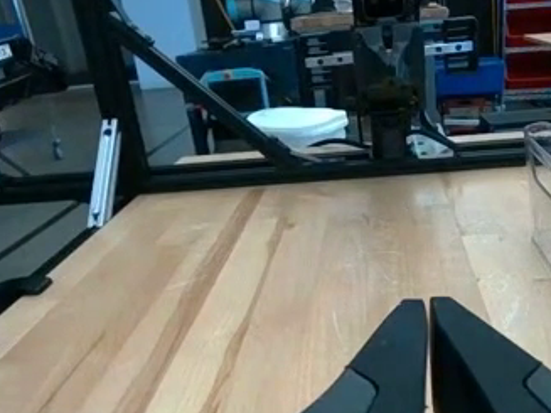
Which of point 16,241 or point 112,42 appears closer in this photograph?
point 112,42

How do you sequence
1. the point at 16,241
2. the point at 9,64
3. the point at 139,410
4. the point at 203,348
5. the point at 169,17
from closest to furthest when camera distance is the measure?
the point at 139,410 → the point at 203,348 → the point at 9,64 → the point at 16,241 → the point at 169,17

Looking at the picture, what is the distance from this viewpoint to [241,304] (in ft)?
1.539

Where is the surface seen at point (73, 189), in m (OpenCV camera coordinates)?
(-0.274, -0.022, 0.819)

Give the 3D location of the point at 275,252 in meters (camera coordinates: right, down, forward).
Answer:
(0.002, 0.046, 0.553)

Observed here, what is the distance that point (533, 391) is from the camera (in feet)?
0.204

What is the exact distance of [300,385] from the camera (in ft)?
1.165

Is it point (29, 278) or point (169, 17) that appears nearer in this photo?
point (29, 278)

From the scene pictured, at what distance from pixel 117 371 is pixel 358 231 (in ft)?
0.892

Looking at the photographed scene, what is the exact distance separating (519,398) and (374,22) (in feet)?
1.786

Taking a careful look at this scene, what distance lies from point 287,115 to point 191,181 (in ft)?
5.228

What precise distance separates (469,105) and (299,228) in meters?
3.175

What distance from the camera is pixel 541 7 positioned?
136.05 inches

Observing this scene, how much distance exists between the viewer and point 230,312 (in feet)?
1.500

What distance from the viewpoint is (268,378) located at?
1.211ft

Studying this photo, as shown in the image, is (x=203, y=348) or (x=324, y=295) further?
(x=324, y=295)

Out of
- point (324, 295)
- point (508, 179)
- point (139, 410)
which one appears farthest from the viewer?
point (508, 179)

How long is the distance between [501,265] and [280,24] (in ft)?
7.895

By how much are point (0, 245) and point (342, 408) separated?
127.59 inches

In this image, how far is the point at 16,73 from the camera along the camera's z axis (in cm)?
81.7

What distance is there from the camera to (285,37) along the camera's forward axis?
8.680ft

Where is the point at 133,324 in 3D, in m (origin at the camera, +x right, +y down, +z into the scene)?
(-0.111, 0.096, 0.465)

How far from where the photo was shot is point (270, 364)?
0.381 metres
